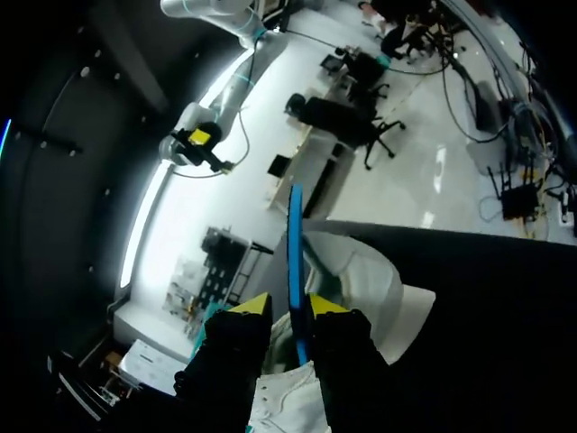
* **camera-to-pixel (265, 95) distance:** 299 cm
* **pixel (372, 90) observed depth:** 251 cm
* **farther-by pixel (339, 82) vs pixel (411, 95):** 108 cm
